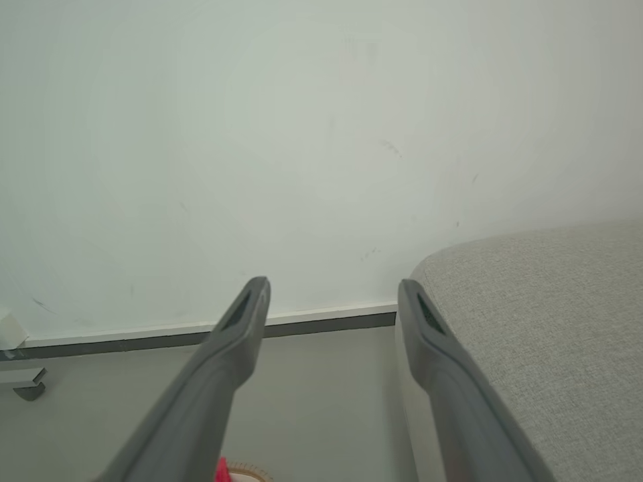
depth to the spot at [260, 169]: 66.0cm
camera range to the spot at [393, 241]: 71.1cm
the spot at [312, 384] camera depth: 68.6cm
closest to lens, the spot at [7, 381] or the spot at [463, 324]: the spot at [463, 324]
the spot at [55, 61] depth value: 59.7cm
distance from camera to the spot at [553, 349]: 24.6cm
